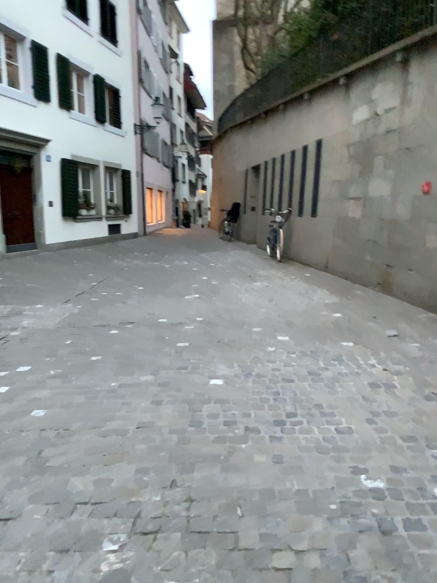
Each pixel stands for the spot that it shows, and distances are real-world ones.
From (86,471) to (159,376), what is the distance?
128 centimetres

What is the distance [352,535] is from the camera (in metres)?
1.84

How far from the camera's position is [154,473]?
90.7 inches

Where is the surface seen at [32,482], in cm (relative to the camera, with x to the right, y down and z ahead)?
(-89, 94, 228)

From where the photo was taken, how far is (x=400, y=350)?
12.7ft

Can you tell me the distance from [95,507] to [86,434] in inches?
27.6

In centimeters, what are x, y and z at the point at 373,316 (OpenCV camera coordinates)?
(159, 32, 490)

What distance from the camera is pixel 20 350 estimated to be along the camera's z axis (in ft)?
14.2

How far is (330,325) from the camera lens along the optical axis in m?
4.67

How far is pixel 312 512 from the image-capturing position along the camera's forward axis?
1.98m

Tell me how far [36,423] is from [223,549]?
1587 mm

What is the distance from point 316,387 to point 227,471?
3.85ft

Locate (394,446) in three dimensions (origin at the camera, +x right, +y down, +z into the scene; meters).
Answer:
(0.91, 0.83, 2.46)

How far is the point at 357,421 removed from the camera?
2748 millimetres

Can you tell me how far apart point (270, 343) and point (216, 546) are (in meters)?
2.51

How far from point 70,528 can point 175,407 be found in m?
1.16

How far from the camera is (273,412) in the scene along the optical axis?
2.92 metres

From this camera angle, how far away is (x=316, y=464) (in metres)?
2.32
